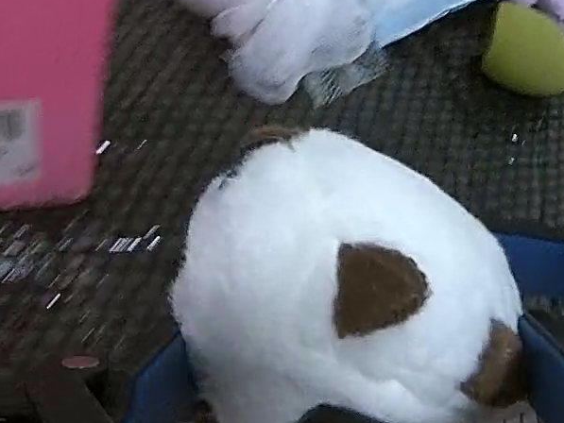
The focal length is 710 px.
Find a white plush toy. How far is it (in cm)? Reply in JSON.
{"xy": [333, 278], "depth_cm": 12.8}
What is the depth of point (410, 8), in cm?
33.0
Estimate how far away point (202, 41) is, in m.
0.302
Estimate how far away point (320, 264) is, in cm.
12.9
